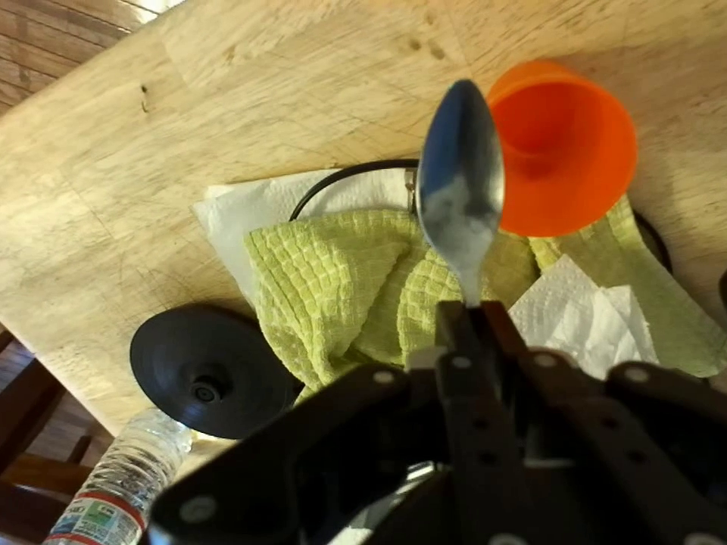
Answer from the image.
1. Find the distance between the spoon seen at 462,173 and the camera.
150 mm
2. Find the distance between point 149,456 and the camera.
484 mm
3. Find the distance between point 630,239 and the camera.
331 mm
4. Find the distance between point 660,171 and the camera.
326 mm
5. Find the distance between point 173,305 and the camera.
457 mm
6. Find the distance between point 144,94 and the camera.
364 mm
